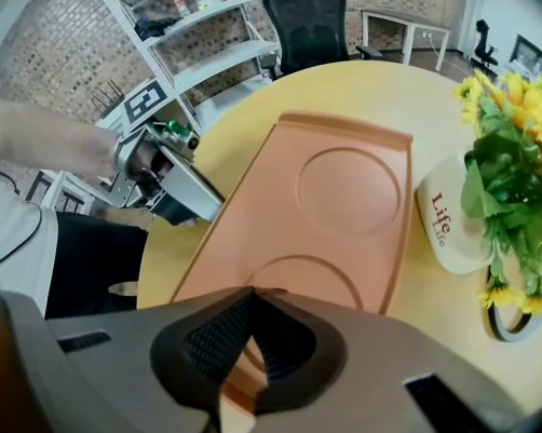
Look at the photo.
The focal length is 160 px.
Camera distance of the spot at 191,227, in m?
0.215 m

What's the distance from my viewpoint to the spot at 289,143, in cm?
14.8 cm

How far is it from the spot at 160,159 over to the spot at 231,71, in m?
1.904 m

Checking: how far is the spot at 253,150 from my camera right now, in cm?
24.8 cm

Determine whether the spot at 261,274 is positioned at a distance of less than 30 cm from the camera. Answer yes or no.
yes

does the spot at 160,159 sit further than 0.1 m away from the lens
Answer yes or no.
yes

